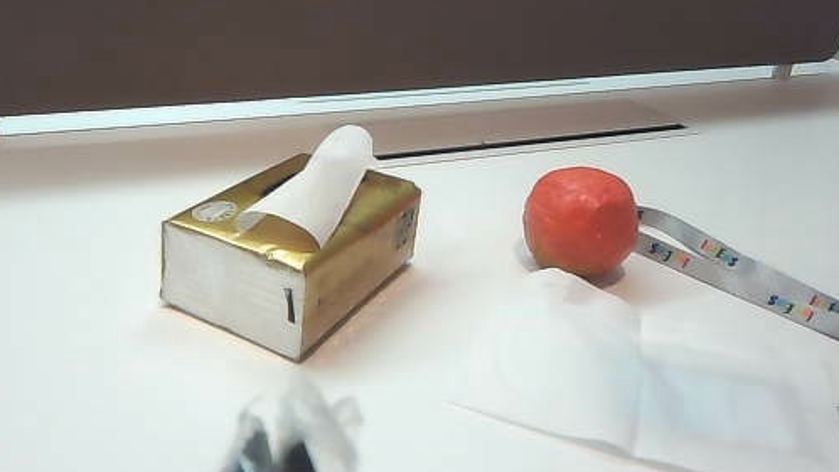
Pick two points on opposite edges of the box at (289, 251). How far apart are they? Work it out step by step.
True size ≈ 13.1 cm
Edges: (175, 216), (384, 280)
Size in the image = sqrt((384 - 175)^2 + (280 - 216)^2) = 219 px
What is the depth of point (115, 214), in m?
0.547
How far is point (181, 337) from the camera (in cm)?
41.7
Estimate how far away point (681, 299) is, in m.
0.491
